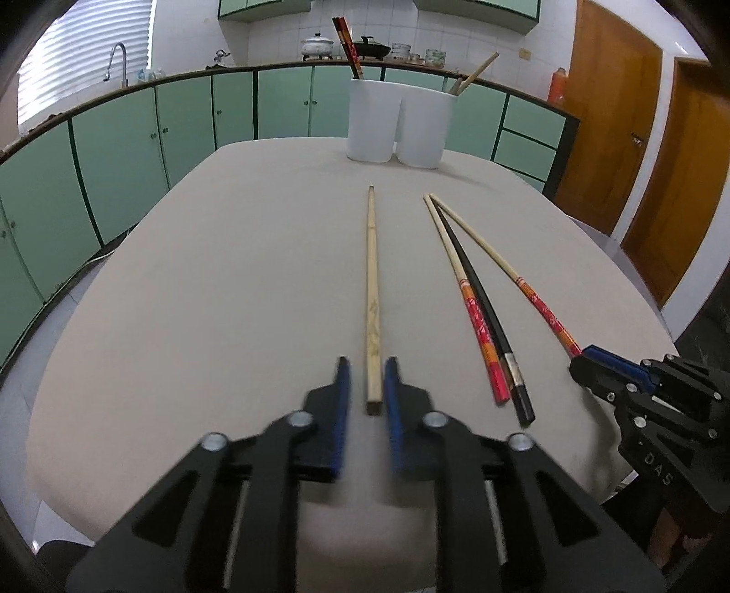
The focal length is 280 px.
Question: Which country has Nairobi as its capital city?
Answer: Nairobi is the capital city of Kenya.

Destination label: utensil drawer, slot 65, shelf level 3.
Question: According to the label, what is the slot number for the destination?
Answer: The destination is slot 65.

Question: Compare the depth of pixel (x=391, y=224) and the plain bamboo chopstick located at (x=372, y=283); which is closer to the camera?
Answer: the plain bamboo chopstick located at (x=372, y=283)

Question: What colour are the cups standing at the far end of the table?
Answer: White

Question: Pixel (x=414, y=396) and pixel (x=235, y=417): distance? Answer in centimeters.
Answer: 7.7cm

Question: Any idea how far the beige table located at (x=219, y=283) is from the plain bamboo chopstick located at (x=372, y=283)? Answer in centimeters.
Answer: 9.9cm

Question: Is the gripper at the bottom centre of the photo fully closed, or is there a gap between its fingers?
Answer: Slightly open, with a gap

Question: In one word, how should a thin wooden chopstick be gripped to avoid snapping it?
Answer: Gently

